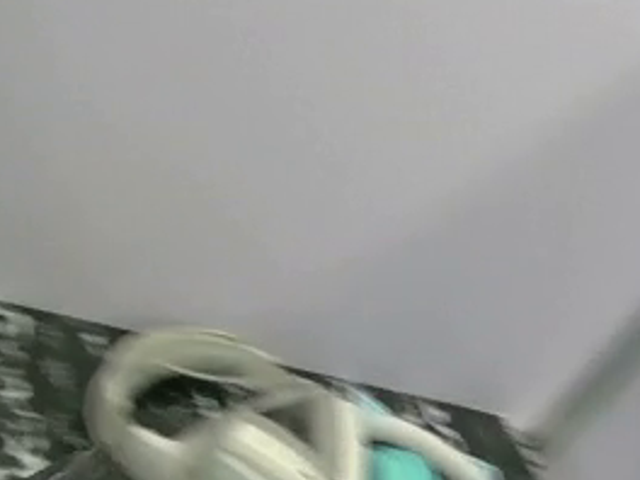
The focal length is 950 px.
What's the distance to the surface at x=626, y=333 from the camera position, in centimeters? Maybe 104.7 centimeters.
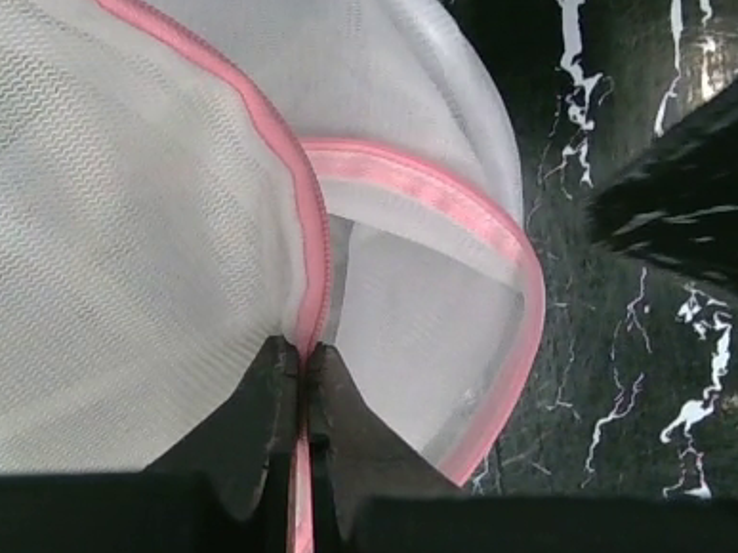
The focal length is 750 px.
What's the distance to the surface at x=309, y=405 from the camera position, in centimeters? Maybe 11.5 centimeters.
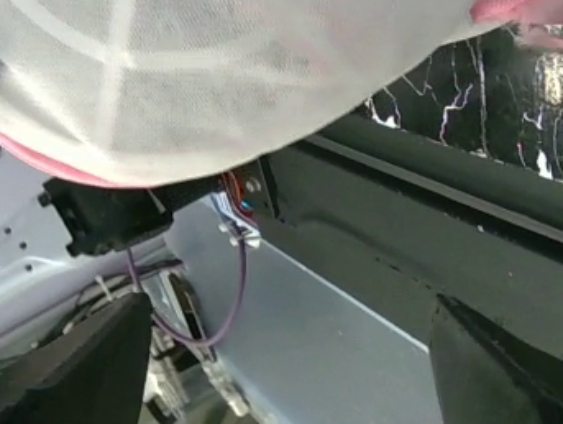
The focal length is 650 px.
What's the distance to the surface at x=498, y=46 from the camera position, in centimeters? Maybe 27.4 centimeters.
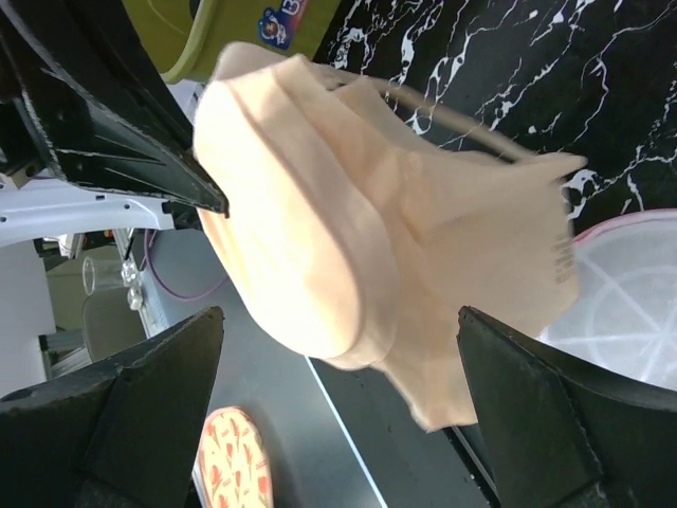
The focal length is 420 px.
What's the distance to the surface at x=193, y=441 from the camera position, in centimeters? Maybe 11.9 centimeters.
